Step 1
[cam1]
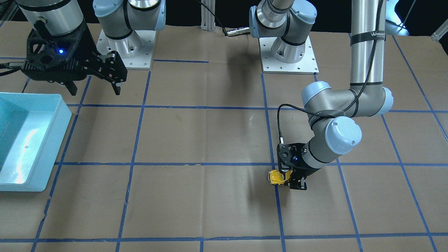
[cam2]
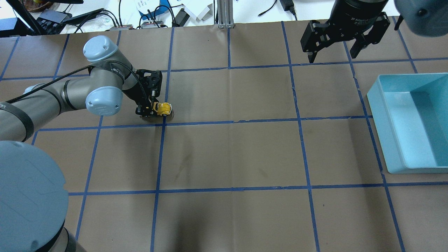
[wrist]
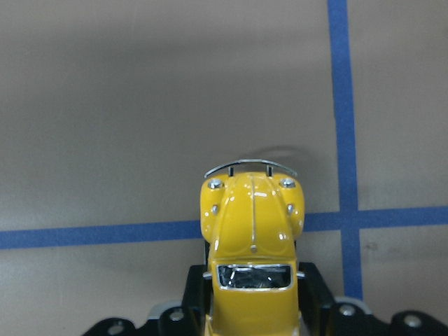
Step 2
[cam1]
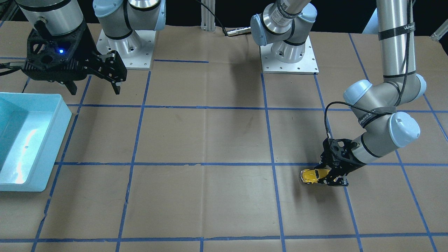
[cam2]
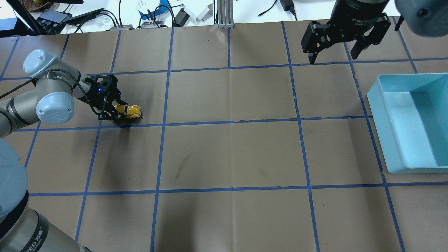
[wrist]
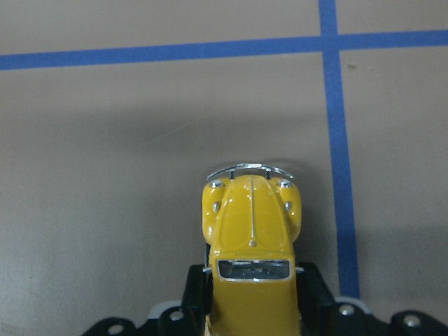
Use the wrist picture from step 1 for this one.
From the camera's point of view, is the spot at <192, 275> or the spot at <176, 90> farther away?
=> The spot at <176, 90> is deeper.
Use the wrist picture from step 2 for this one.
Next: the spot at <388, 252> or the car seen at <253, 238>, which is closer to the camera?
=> The car seen at <253, 238> sits closer.
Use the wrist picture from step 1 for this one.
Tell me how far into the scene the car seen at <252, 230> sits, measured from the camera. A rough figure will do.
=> About 14 centimeters.
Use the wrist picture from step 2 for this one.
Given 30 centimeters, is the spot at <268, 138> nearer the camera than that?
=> Yes
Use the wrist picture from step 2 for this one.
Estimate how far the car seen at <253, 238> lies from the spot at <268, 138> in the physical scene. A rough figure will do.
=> 7 centimeters
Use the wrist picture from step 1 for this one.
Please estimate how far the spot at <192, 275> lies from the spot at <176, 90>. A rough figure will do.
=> About 10 centimeters apart.
